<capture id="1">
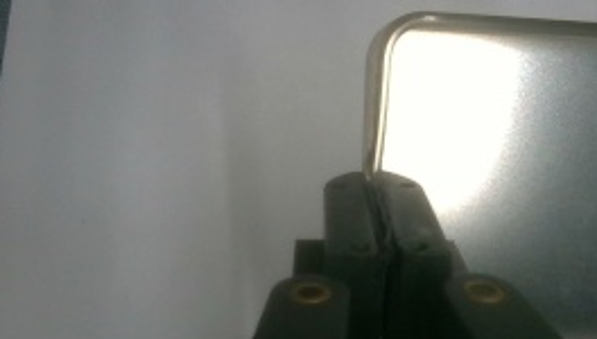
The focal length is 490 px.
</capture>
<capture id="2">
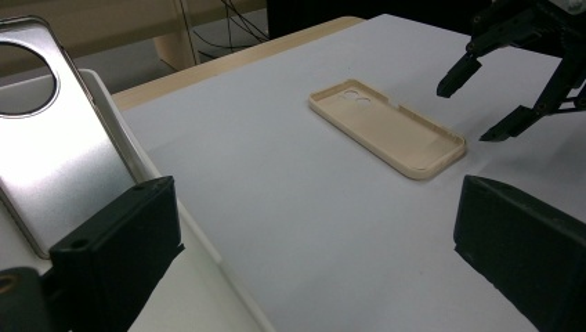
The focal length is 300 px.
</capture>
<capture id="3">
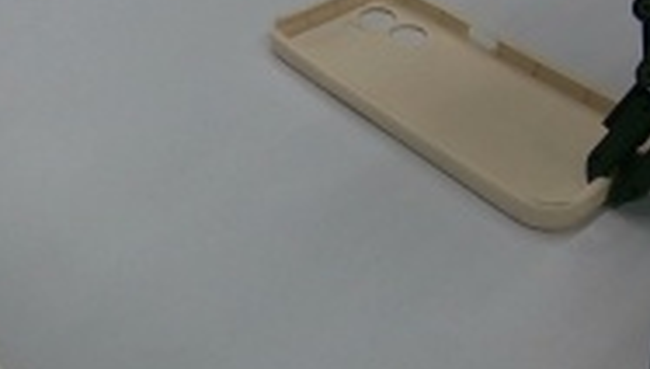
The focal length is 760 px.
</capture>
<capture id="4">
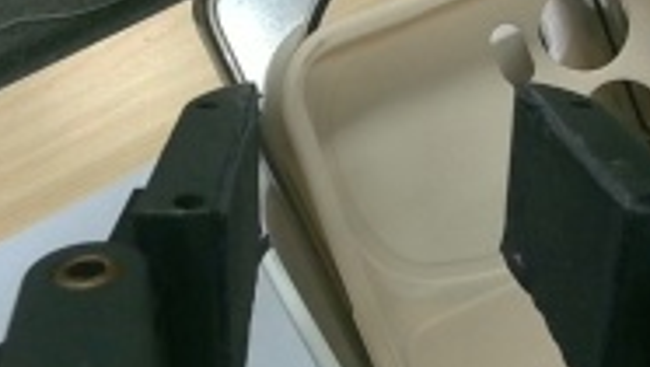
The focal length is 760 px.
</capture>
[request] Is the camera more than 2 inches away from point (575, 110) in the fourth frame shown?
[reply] Yep
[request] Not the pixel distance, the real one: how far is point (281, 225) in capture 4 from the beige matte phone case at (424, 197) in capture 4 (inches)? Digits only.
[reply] 1.1
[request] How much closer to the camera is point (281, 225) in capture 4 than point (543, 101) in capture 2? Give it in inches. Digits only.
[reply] 3.5
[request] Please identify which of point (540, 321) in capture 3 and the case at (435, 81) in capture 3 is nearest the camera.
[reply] point (540, 321) in capture 3
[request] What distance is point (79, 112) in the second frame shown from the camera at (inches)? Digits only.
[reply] 9.1
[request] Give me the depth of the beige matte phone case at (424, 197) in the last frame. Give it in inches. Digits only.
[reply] 5.8
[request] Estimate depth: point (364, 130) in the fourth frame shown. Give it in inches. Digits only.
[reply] 5.7
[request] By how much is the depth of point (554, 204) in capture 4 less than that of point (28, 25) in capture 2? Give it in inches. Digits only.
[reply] 5.0
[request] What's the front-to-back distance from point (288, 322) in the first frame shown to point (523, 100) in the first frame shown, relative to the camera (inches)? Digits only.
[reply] 1.3
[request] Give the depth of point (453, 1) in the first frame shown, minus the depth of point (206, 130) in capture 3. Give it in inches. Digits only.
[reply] -3.9
